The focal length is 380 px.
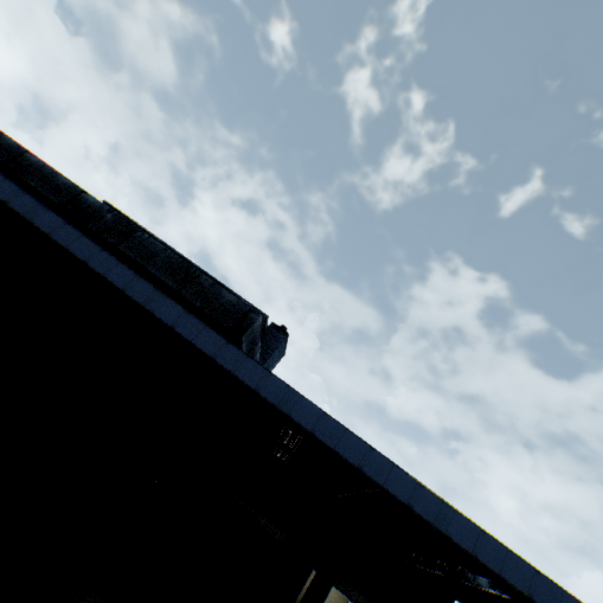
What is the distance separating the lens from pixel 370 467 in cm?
571

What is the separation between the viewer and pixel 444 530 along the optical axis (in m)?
5.39

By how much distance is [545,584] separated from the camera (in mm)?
5171

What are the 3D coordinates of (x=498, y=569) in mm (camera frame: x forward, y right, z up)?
(5212, 2826, -3857)

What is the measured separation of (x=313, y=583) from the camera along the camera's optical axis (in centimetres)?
660

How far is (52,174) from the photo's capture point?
940 centimetres

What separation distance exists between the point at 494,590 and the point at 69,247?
9.29 meters

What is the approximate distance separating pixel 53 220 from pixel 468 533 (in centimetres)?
870

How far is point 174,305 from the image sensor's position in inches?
262

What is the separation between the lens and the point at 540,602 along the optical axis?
199 inches

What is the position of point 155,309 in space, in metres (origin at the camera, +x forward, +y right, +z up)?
(6.59, -2.46, -0.16)

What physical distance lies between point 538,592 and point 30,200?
10538 millimetres

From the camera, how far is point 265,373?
625cm

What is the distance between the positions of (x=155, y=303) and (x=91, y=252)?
1562 millimetres

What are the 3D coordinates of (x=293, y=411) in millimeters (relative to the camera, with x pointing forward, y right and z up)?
(5996, -123, -1762)

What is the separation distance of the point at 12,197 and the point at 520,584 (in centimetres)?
1056

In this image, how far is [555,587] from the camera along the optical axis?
204 inches

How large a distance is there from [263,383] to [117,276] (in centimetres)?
318
